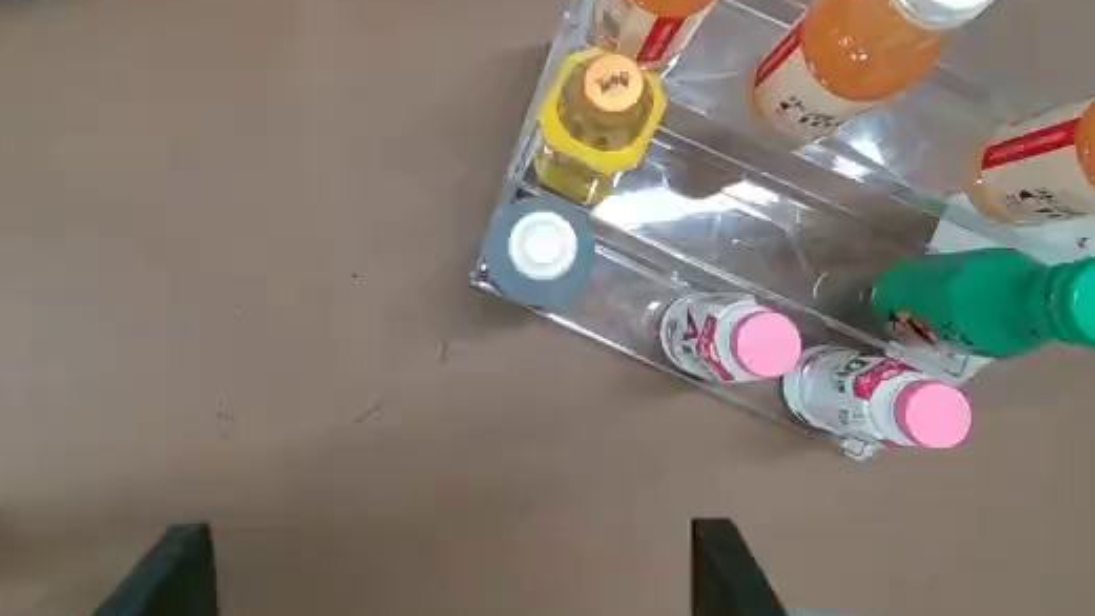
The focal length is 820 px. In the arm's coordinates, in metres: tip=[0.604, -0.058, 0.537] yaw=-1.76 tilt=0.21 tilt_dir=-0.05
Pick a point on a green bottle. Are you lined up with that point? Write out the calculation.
Green bottle: pixel (990, 301)
Where the gripper would land: (517, 364)
Gap right in the image ≈ 0.271 m
Gap up in the image ≈ 0.045 m
Image right, in the arm's axes = (cos(yaw), sin(yaw)) = (cos(-1.76), sin(-1.76)) = (-0.188, -0.982)
Image up, in the arm's axes = (-sin(yaw), cos(yaw)) = (0.982, -0.188)
Move = gap right × image right + gap up × image up = 0.271 × (-0.188, -0.982) + 0.045 × (0.982, -0.188) = (-0.007, -0.275) m
Target = tip + move = (0.604, -0.058) + (-0.007, -0.275) = (0.597, -0.333) m
Distance to move = √((-0.007)² + (-0.275)²) = 0.275 m
Lined up (within 0.02 m)? 0.275 ≥ 0.02, so no
